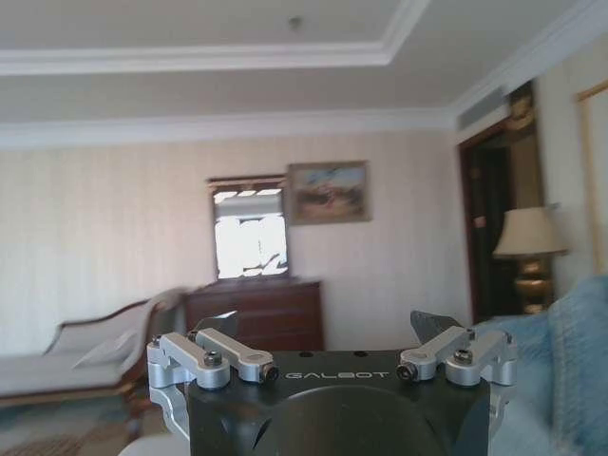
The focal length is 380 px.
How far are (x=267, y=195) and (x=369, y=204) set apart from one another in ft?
3.24

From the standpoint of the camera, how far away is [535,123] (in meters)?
2.61

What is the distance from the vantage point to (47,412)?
9.314 feet

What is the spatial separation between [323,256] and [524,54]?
2260mm

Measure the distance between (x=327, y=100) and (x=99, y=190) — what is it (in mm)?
2205

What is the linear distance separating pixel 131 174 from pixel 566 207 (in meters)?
3.45

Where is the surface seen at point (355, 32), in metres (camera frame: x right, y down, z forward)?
(0.348, -1.362, 2.516)

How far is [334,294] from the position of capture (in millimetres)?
3590

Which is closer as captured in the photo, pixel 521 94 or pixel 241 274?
pixel 521 94

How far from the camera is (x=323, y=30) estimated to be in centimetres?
246.9

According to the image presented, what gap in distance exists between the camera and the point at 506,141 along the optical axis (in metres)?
3.13

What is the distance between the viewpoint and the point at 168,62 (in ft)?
8.32

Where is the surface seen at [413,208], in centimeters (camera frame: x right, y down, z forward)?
(108.1, -25.1, 370.2)

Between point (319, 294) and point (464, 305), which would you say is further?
point (464, 305)

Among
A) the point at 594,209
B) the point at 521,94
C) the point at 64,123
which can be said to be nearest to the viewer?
the point at 594,209

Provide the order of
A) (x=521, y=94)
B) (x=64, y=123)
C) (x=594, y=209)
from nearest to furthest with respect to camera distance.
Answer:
(x=594, y=209) → (x=521, y=94) → (x=64, y=123)

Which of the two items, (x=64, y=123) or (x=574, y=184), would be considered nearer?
(x=574, y=184)

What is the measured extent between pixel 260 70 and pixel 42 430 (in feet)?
9.59

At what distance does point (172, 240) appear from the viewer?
3.43 metres

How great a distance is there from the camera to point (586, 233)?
225.9 cm

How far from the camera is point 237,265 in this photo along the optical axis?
3.48 metres

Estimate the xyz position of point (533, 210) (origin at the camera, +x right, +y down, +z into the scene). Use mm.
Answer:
(1460, -150, 2365)

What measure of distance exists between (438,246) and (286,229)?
1.52 m
